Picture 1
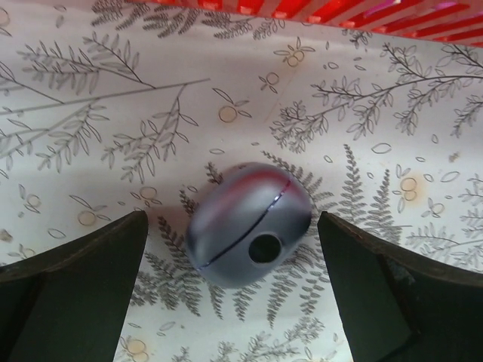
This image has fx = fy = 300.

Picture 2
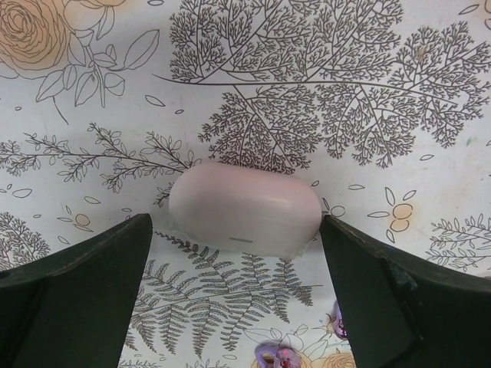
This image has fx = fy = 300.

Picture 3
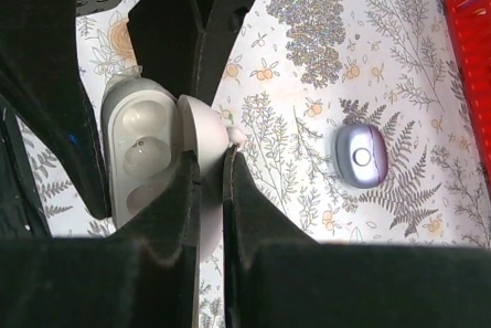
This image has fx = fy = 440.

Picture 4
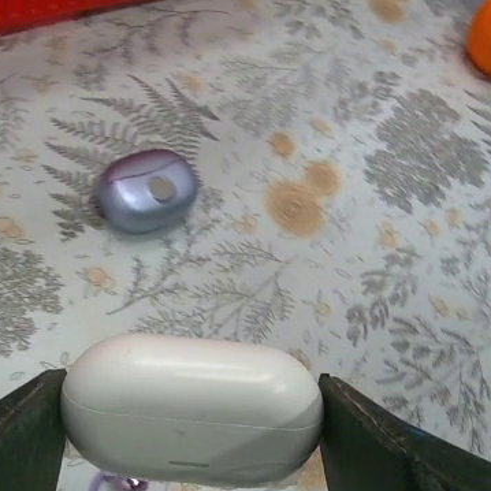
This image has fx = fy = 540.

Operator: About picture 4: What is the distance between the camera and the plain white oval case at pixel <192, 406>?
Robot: 12.5 cm.
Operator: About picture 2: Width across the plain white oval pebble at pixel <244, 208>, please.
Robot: 3.7 cm.
